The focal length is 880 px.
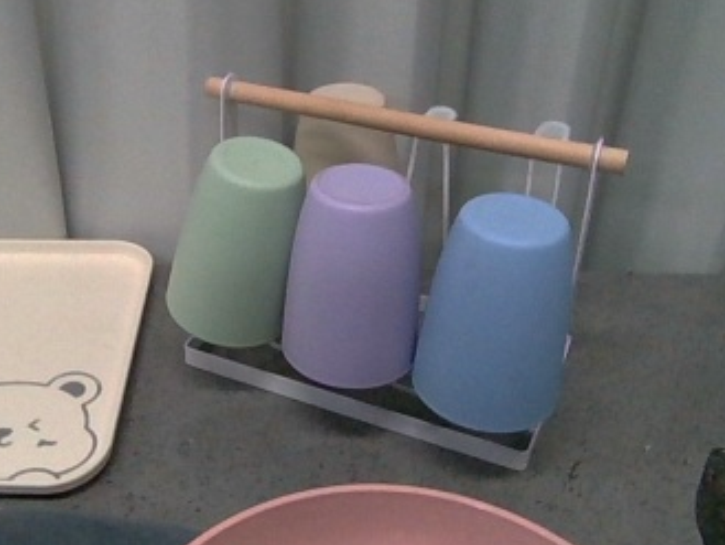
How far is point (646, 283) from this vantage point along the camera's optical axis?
73.5cm

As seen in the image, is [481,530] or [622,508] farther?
[622,508]

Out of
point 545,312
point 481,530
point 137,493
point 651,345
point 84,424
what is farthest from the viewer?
point 651,345

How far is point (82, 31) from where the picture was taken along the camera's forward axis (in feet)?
1.977

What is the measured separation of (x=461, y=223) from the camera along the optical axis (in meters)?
0.438

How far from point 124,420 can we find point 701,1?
499 millimetres

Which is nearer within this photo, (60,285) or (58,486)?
(58,486)

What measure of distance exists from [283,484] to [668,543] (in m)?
0.208

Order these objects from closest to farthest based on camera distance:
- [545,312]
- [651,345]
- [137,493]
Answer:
[545,312] → [137,493] → [651,345]

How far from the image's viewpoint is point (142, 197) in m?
0.674

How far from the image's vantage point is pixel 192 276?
502mm

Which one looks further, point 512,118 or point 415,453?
point 512,118

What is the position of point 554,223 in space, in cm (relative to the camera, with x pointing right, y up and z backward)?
(9.1, 2.3, -43.7)

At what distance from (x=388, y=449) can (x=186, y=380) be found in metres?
0.143

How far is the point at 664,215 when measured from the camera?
2.441 feet

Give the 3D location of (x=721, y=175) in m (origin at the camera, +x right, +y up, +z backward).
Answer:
(0.275, 0.075, -0.717)

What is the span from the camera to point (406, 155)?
1.857 ft

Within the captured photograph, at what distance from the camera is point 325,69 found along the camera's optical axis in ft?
2.137

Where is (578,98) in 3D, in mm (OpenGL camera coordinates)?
(154, 126, -659)

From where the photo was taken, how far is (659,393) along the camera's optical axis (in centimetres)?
60.2

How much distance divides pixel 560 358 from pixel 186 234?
0.713ft

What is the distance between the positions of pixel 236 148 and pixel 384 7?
18.9 cm

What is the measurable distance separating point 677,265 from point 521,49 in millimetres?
234
